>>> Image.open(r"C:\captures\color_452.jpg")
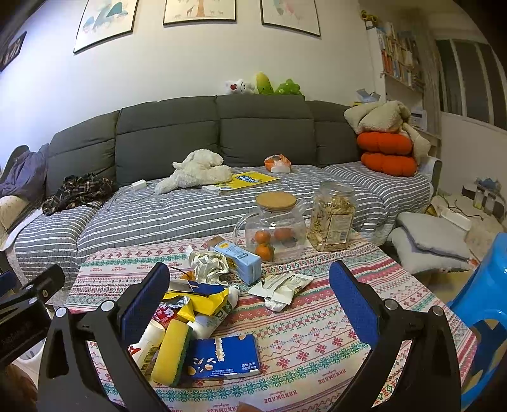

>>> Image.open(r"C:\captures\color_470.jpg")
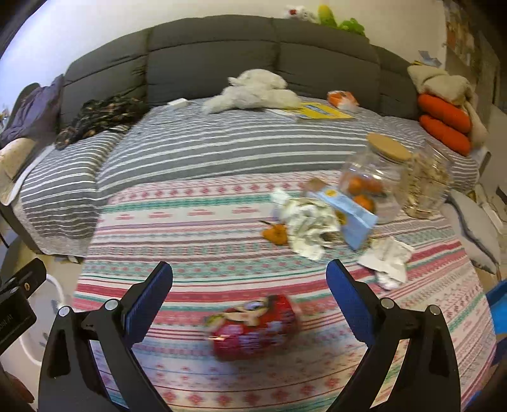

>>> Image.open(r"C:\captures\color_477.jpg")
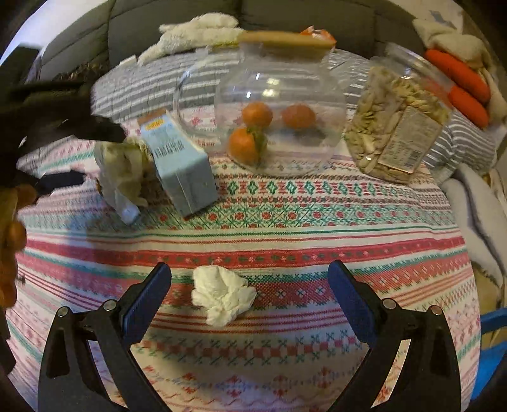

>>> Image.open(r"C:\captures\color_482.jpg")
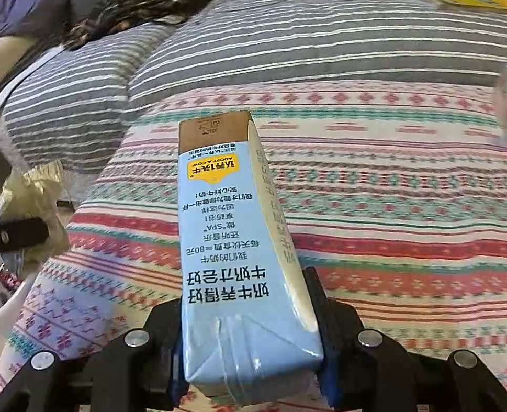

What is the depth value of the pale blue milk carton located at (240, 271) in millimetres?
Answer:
90 mm
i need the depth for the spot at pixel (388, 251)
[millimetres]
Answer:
211 mm
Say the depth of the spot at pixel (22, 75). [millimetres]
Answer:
641 mm
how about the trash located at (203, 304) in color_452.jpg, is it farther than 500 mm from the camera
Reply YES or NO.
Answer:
NO
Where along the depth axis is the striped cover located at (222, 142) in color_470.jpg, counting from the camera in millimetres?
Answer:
376 mm
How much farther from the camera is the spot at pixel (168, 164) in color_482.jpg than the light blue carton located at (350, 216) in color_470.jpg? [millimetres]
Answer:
100 mm
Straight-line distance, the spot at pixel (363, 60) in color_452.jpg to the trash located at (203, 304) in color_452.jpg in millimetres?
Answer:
2104 mm
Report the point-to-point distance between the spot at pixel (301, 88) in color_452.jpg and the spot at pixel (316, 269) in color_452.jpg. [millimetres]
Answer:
1283 mm
